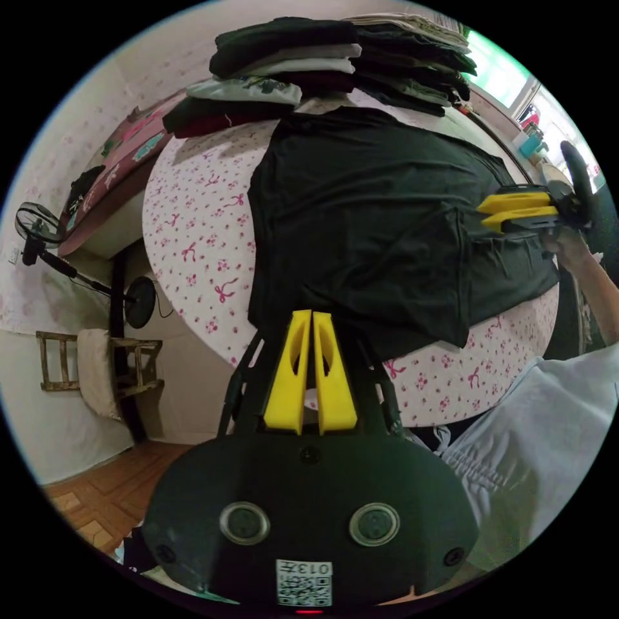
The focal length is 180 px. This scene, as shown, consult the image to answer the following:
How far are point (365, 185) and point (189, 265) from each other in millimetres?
270

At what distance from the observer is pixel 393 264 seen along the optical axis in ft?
0.64

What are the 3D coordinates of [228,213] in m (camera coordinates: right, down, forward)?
(-0.117, -0.141, 0.217)

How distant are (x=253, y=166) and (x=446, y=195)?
1.067 feet

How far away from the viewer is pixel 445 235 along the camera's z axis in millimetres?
199

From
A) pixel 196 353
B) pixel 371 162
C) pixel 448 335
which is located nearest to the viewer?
pixel 448 335

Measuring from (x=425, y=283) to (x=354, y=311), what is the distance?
3.83 inches

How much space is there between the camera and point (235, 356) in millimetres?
194

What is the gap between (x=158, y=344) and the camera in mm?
957

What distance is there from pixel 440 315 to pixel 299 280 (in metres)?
0.17

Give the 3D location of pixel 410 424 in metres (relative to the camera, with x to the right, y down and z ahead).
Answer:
(0.122, 0.136, 0.180)

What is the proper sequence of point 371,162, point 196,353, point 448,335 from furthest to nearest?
point 196,353
point 371,162
point 448,335

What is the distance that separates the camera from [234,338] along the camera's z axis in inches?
7.72

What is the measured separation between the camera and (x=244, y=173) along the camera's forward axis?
22.7 centimetres

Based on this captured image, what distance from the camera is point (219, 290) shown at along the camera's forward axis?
0.20m

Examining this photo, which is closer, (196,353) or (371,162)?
(371,162)

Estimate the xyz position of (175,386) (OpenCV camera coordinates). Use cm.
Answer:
(-89.6, 47.2, 93.0)

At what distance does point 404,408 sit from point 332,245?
212 mm

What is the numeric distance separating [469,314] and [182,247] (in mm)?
406

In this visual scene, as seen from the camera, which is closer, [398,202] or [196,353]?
[398,202]

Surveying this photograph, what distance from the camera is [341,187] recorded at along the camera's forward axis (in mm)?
213

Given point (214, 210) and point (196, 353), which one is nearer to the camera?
point (214, 210)

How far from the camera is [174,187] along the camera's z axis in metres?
0.23
